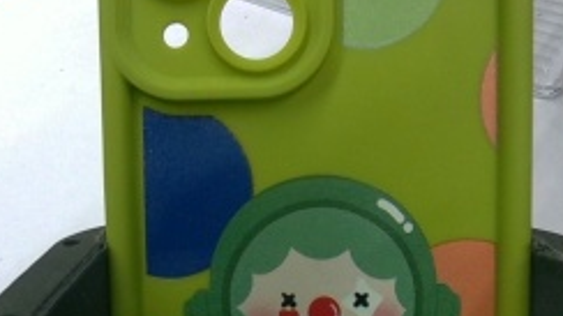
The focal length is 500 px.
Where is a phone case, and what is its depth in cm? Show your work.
Pixel: (317, 63)
Opposite edges: (107, 219), (527, 219)
Apparent span = 527 - 107 = 420 px
Physical span ~ 6.8 cm
Distance = focal length * physical span / apparent span = 500 * 6.8 / 420 = 8.1 cm
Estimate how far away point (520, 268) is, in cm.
8.2
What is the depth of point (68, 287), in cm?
7.0
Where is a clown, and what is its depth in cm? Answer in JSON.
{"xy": [324, 307], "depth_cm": 8.1}
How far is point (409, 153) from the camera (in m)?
0.081
